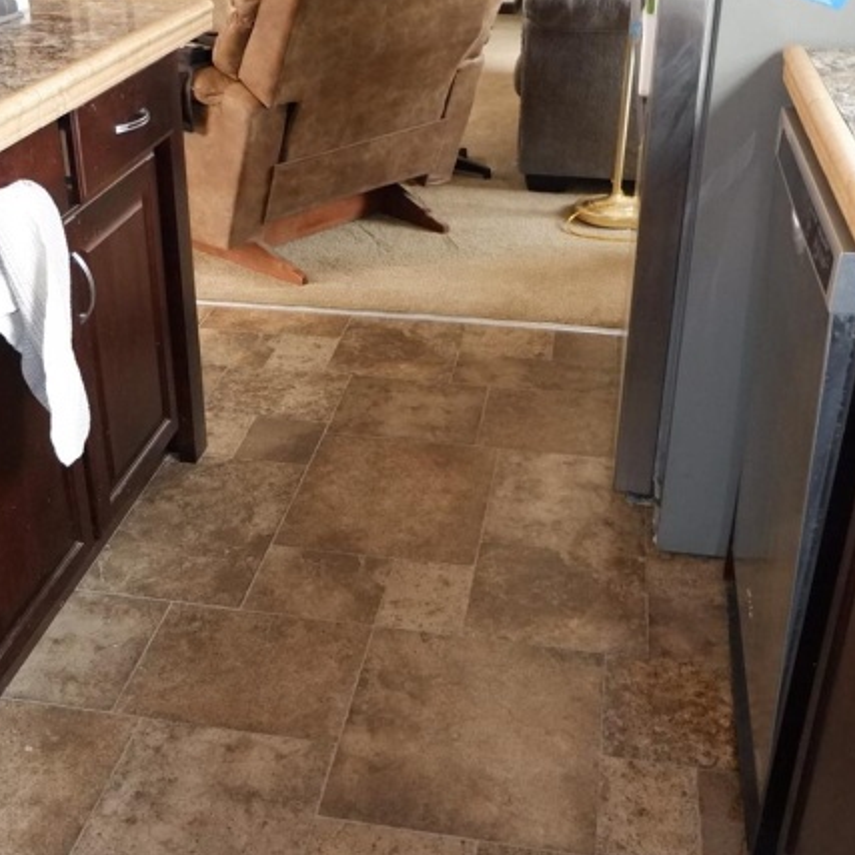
Distance of the white dish towel from the lens? roughly 1.89 metres
